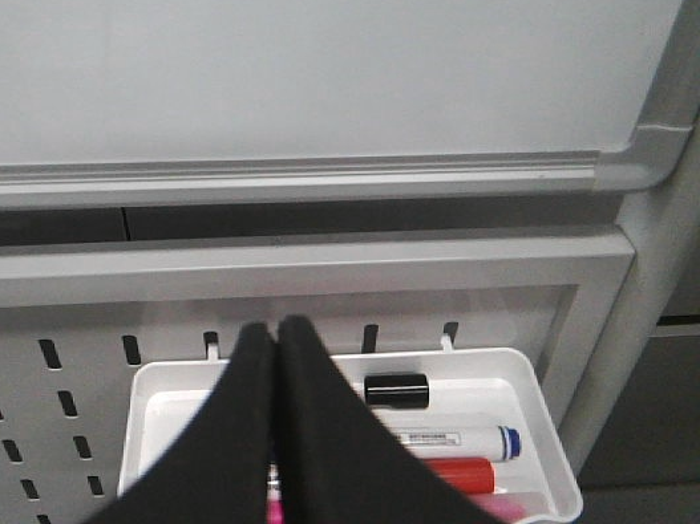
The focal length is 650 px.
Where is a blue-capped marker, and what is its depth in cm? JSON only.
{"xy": [454, 441], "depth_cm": 31.3}
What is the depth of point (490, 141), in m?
0.249
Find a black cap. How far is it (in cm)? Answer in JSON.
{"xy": [397, 392], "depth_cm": 33.1}
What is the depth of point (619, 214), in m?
0.290
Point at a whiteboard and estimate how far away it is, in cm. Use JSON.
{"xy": [249, 19], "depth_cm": 21.4}
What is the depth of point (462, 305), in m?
0.319
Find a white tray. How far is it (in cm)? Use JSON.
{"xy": [488, 361], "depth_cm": 33.9}
